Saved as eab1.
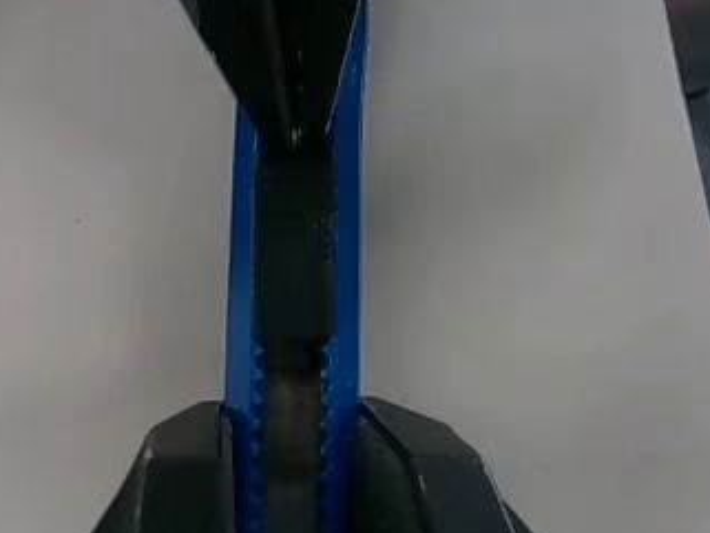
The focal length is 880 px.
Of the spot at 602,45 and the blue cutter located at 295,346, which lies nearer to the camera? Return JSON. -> {"estimate": "blue cutter located at 295,346"}
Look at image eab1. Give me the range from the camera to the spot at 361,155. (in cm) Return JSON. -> {"estimate_cm": 10.8}
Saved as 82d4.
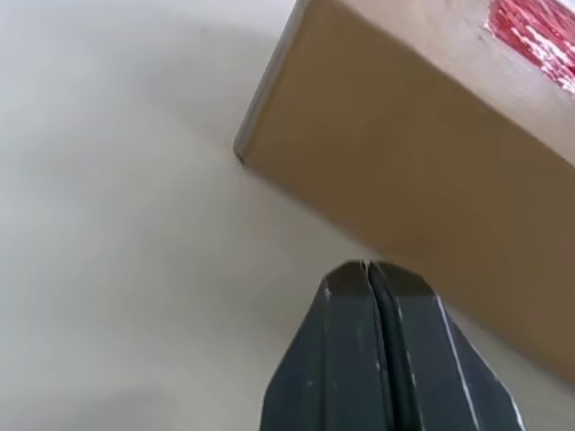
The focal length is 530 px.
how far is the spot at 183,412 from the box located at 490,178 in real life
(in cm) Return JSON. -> {"estimate_cm": 8.5}
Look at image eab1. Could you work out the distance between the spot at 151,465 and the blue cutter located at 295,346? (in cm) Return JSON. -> {"estimate_cm": 2.5}
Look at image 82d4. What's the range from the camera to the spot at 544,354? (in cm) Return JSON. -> {"estimate_cm": 14.5}
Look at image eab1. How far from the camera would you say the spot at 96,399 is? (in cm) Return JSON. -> {"estimate_cm": 10.2}
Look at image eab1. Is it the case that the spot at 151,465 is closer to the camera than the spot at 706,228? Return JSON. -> {"estimate": true}
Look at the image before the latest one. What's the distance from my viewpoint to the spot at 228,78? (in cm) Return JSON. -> {"estimate_cm": 9.6}
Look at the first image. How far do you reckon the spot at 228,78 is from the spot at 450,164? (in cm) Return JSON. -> {"estimate_cm": 3.0}
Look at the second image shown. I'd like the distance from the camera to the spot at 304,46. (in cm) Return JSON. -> {"estimate_cm": 11.9}
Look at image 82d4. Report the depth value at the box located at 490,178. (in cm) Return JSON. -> {"estimate_cm": 12.1}
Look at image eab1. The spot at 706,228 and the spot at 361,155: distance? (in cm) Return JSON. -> {"estimate_cm": 4.1}
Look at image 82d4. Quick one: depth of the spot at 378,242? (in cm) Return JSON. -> {"estimate_cm": 14.4}
